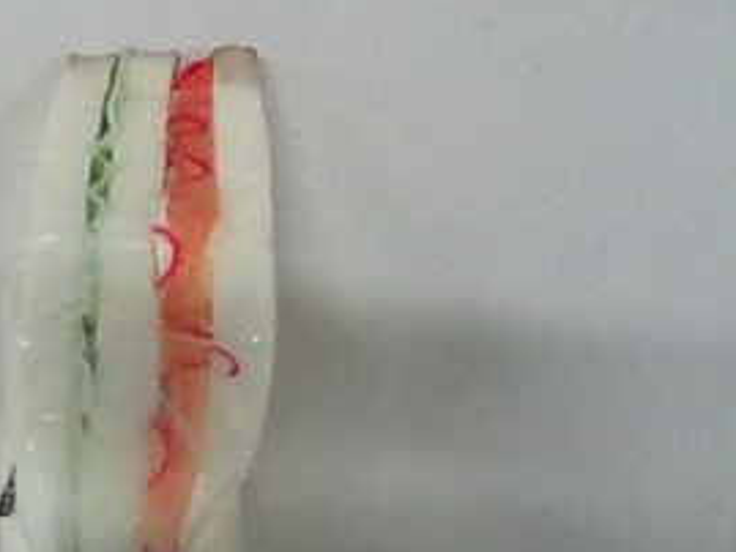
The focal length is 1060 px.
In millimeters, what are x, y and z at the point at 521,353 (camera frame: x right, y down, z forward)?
(39, 20, 279)

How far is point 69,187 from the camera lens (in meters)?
0.200

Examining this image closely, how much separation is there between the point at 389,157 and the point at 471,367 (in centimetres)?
5.8

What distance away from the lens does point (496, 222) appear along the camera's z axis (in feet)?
0.893

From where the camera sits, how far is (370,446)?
276 mm

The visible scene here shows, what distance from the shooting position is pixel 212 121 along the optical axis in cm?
22.1

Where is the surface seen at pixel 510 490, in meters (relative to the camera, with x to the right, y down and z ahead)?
(0.037, 0.056, 0.285)

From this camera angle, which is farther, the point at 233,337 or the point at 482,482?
the point at 482,482

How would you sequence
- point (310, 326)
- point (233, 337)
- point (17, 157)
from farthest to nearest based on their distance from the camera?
point (310, 326)
point (17, 157)
point (233, 337)

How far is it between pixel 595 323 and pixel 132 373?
13.5 centimetres

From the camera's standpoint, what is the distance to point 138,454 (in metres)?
0.192

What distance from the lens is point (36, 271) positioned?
0.191m

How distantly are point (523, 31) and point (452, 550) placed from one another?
0.135 meters

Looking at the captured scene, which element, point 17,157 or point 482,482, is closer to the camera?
point 17,157

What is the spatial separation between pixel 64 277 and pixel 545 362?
13.7 centimetres

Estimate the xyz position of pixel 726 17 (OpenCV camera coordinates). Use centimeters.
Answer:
(8.8, -6.4, 27.4)

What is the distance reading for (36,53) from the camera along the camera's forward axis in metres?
0.244

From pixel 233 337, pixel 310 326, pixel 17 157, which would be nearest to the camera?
pixel 233 337

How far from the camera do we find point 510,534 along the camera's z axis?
28.7 centimetres

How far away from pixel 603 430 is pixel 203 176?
136 millimetres

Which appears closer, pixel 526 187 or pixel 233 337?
pixel 233 337

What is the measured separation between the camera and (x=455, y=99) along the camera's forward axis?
0.265 meters

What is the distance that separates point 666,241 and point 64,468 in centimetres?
16.6
